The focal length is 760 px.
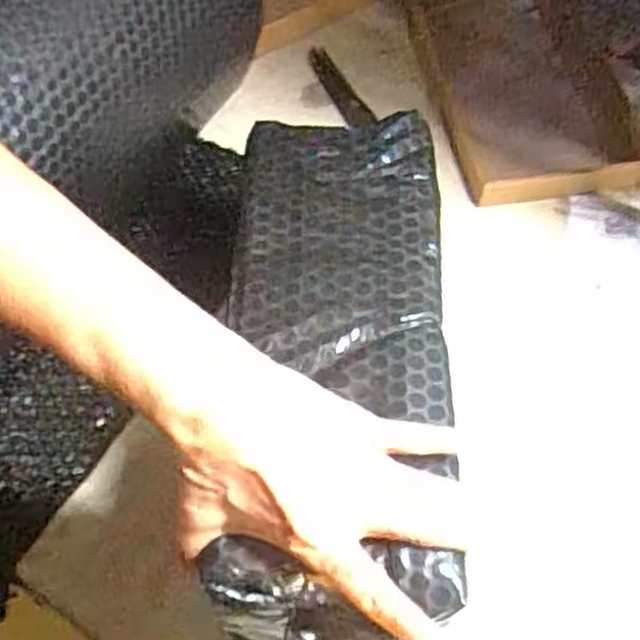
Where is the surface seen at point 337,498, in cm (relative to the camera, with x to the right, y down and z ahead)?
(0.8, 8.4, 35.6)

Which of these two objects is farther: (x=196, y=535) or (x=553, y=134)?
(x=553, y=134)

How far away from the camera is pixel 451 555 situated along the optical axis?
0.359 meters

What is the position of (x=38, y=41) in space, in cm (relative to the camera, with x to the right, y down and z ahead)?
(-18.4, -18.2, 50.5)

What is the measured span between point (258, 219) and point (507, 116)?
0.408 metres

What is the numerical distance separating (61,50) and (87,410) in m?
0.267

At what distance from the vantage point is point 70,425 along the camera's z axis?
1.956ft

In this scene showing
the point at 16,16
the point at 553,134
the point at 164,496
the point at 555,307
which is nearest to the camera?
the point at 16,16

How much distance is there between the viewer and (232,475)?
331 millimetres

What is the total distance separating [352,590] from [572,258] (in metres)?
0.450

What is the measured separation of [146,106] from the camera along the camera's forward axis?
57.9 cm

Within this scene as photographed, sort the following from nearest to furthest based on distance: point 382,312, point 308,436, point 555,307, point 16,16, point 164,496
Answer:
point 308,436 → point 382,312 → point 16,16 → point 164,496 → point 555,307

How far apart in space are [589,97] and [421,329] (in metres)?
0.470

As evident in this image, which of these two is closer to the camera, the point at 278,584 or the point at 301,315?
the point at 278,584

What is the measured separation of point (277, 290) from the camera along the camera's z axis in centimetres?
45.0

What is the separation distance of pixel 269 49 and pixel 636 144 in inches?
15.97

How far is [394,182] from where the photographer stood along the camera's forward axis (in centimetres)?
49.9

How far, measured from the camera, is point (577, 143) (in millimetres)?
768

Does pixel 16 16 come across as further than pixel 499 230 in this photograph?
No

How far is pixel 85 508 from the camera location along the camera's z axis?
0.557 m

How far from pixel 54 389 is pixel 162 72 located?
0.861ft

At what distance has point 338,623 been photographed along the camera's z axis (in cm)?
37.6

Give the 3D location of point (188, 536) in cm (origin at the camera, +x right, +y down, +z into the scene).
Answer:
(-6.2, 10.3, 35.8)
